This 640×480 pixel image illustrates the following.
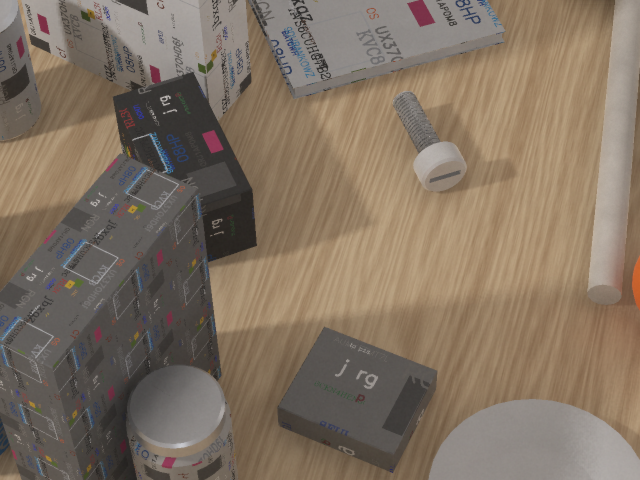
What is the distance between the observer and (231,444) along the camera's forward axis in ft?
3.363

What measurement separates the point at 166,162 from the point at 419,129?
208 millimetres

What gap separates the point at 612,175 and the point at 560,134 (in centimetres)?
7.6

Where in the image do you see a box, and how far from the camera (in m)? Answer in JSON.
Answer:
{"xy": [357, 399], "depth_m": 1.115}

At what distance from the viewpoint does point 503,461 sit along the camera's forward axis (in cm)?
110.8

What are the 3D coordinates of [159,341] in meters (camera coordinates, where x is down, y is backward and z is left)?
(0.065, -1.033, 0.103)

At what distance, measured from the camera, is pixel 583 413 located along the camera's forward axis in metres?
1.118

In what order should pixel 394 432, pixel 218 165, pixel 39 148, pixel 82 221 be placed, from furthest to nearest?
pixel 39 148, pixel 218 165, pixel 394 432, pixel 82 221

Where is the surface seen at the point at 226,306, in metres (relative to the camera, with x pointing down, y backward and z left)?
(0.049, -1.197, 0.070)

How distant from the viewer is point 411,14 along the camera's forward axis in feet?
4.465

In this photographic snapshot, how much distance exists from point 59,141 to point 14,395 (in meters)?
0.370

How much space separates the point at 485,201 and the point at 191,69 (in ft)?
0.827

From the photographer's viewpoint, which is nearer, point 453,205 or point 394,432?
point 394,432

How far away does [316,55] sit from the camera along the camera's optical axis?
52.50 inches

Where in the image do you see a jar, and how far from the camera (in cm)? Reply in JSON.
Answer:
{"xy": [180, 426], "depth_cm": 98.9}

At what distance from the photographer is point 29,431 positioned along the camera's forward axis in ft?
3.290

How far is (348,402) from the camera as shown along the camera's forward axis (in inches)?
43.84

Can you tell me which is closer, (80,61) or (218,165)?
(218,165)

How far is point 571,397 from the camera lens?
1.144 m
